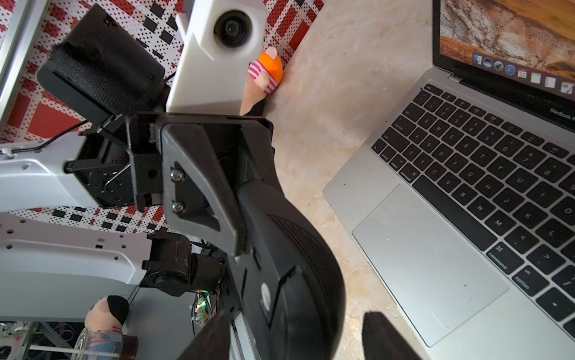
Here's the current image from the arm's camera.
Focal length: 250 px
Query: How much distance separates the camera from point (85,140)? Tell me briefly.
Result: Point (85,140) sits 0.259 metres from the camera.
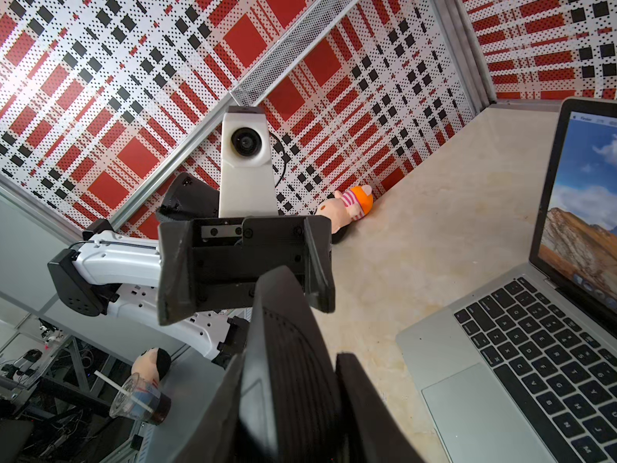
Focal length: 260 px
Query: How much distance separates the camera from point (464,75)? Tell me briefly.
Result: Point (464,75) sits 0.671 metres from the camera.
